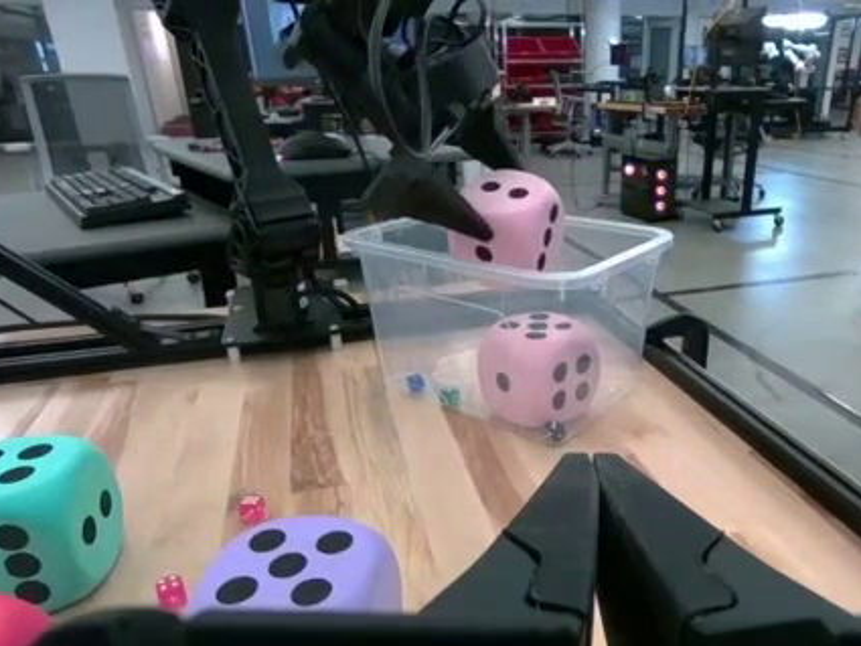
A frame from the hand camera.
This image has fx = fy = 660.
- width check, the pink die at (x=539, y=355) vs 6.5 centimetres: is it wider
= yes
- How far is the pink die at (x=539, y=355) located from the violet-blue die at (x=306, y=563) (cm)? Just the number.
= 26.5
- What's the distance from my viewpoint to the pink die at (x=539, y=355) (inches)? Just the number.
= 20.4
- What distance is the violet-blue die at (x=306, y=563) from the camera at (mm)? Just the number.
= 298
